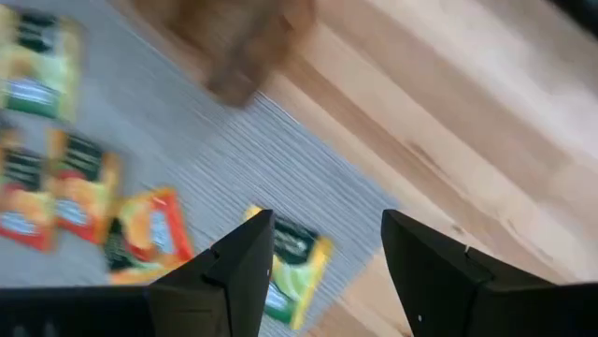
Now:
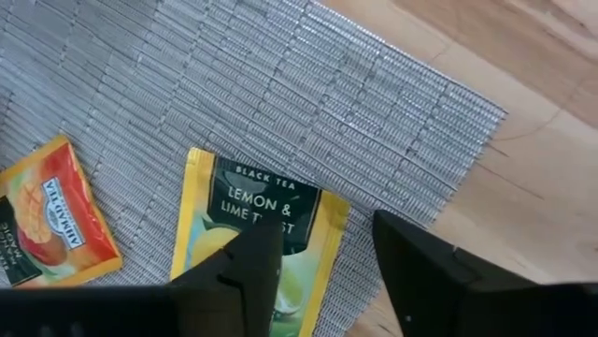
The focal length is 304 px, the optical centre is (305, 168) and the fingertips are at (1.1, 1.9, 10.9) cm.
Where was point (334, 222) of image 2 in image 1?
[325, 252]
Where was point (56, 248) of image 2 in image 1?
[151, 252]
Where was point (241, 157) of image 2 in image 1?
[280, 214]
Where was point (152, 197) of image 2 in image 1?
[221, 229]
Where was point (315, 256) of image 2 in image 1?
[312, 268]
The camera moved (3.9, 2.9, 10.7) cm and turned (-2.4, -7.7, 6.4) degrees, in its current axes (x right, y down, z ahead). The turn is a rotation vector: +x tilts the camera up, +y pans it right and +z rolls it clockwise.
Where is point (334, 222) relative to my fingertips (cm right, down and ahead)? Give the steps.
Same point in image 1: (325, 252)
Lens distortion: small
Without the rotation = (325, 252) rotated by (2.4, 7.7, -6.4) degrees = (375, 235)
Disparity in x = 375 - 334 = 41 px
Pixels from centre = 375 - 305 = 70 px
Depth = (focal length * move right - pixels from centre * move ahead) / disparity = (304 * 3.9 - 70 * 10.7) / 41 = (1185.6 - 749) / 41 = 436.6 / 41 = 10.6 cm
Right of the camera = (x - centre x) * depth / focal length = (334 - 305) * 10.6 / 304 = 1.0 cm
Down from the camera = (y - centre y) * depth / focal length = (222 - 168) * 10.6 / 304 = 1.9 cm
From the fingertips = (right, down, depth) - fingertips = (1.0, 1.9, 10.6) - (1.1, 1.9, 10.9) = (-0.1, 0.0, -0.3) cm
Between the fingers? yes
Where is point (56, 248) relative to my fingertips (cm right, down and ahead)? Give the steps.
Same point in image 1: (151, 252)
Lens distortion: small
Without the rotation = (151, 252) rotated by (2.4, 7.7, -6.4) degrees = (209, 248)
Disparity in x = 209 - 56 = 153 px
Pixels from centre = 209 - 305 = -96 px
Depth = (focal length * move right - pixels from centre * move ahead) / disparity = (304 * 3.9 - (-96) * 10.7) / 153 = (1185.6 - (-1027.2)) / 153 = 2212.8 / 153 = 14.5 cm
Right of the camera ~ -12.1 cm
Down from the camera ~ 3.9 cm
From the fingertips = (right, down, depth) - fingertips = (-12.1, 3.9, 14.5) - (1.1, 1.9, 10.9) = (-13.2, 2.0, 3.6) cm
Between the fingers? no
